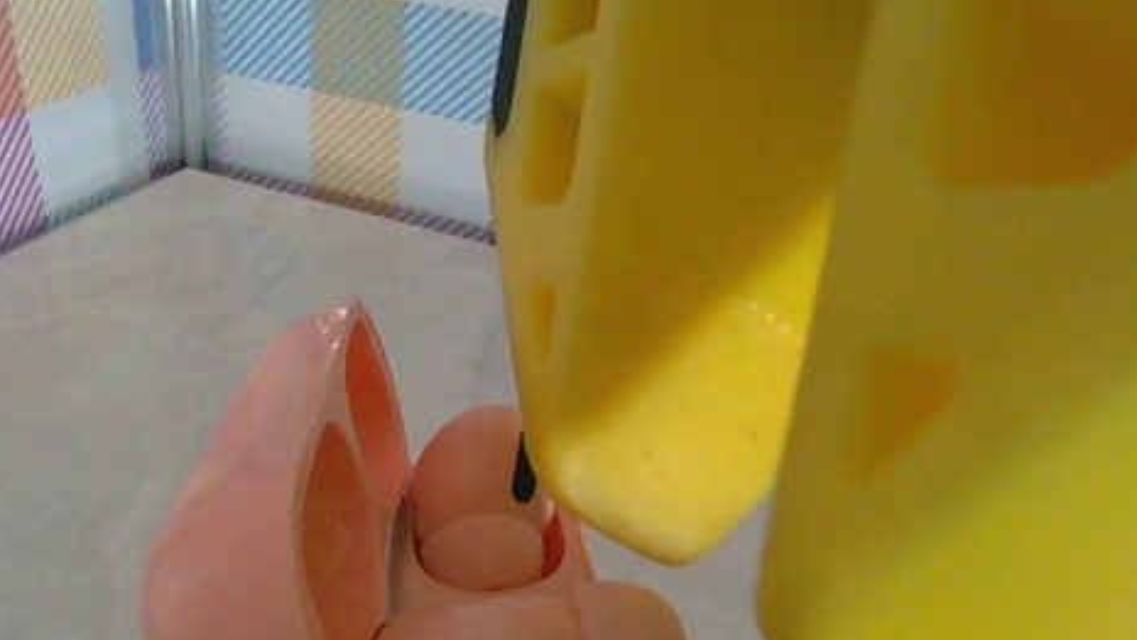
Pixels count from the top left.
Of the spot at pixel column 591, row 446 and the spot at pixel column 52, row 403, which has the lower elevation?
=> spot at pixel column 52, row 403
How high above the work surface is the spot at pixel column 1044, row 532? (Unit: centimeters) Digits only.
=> 29.8
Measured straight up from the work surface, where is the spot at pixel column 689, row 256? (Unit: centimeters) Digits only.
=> 29.2
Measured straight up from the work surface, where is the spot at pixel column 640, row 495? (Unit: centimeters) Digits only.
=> 27.7
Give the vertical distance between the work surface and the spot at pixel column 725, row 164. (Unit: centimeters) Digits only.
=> 29.7
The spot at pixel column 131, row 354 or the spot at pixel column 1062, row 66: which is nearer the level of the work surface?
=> spot at pixel column 131, row 354
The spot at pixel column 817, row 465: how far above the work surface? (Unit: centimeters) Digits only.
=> 29.5
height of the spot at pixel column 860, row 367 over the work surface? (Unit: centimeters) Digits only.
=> 30.0
